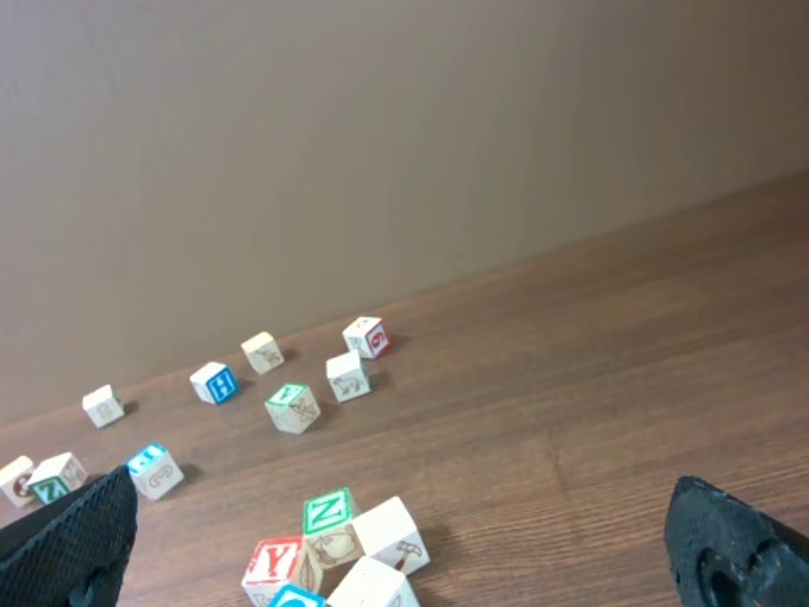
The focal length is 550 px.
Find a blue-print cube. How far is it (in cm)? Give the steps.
Pixel: (156, 473)
Edge pixels: (140, 453), (169, 491)
Size in the image = sqrt((169 - 140)**2 + (491 - 453)**2) = 48 px
Real size ~ 3.9 cm
Distance = focal length * real size / size in the image = 550 * 3.9 / 48 = 44.7 cm
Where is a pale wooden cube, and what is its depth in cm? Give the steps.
Pixel: (12, 477)
Edge pixels: (9, 465), (32, 501)
Size in the image = sqrt((32 - 9)**2 + (501 - 465)**2) = 43 px
Real size ~ 3.9 cm
Distance = focal length * real size / size in the image = 550 * 3.9 / 43 = 49.9 cm
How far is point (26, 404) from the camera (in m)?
0.68
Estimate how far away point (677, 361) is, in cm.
39.4
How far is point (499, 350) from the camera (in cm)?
48.3
